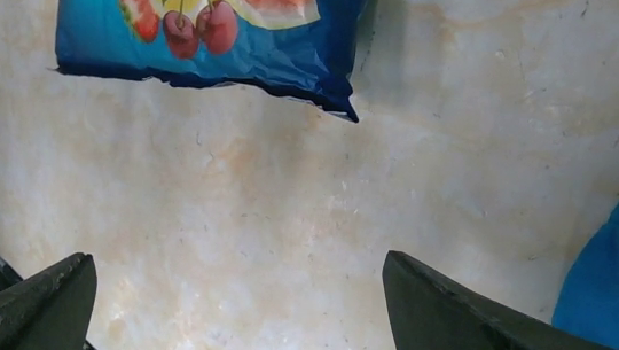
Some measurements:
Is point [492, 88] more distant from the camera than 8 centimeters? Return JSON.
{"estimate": true}
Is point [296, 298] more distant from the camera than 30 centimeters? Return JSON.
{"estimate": false}
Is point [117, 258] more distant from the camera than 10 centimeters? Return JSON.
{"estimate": true}
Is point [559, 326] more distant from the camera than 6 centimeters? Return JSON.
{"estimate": true}
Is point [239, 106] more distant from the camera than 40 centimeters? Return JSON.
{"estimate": false}
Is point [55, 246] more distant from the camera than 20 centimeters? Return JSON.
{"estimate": true}
